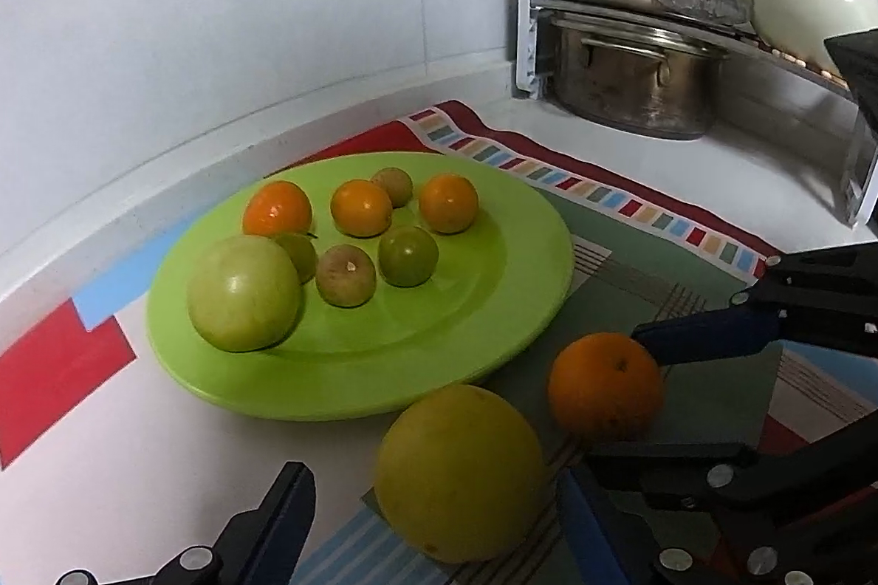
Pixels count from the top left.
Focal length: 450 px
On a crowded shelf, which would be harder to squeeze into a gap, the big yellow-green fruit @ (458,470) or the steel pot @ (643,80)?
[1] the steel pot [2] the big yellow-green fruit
1
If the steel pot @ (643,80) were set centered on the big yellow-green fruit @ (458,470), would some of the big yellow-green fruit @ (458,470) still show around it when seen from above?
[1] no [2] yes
1
